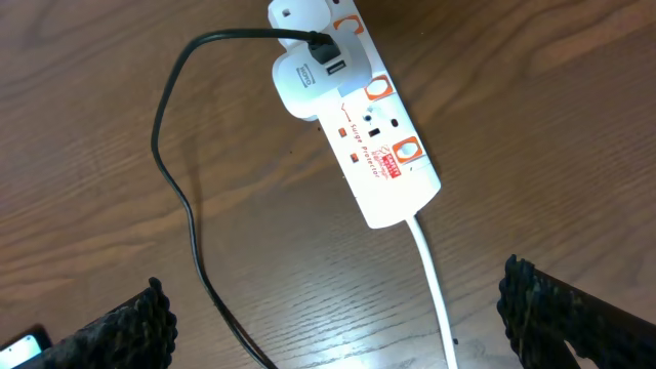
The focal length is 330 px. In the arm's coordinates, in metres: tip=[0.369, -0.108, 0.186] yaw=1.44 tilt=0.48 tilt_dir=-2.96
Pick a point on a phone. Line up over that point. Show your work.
Phone: at (33, 342)
Where the gripper would land: (361, 229)
Gap right in the image ~ -0.336 m
Gap up in the image ~ -0.124 m
Image right, in the arm's axes = (cos(yaw), sin(yaw)) = (cos(1.44), sin(1.44)) = (0.130, 0.991)
Image up, in the arm's axes = (-sin(yaw), cos(yaw)) = (-0.991, 0.130)
Move = gap right * image right + gap up * image up = -0.336 * (0.130, 0.991) + (-0.124) * (-0.991, 0.130) = (0.079, -0.349) m
New position = tip + move = (0.369, -0.108) + (0.079, -0.349) = (0.448, -0.457) m
Length of the move = sqrt(0.079**2 + (-0.349)**2) = 0.358 m
Lined up already (within 0.02 m)? 0.358 >= 0.02, so no
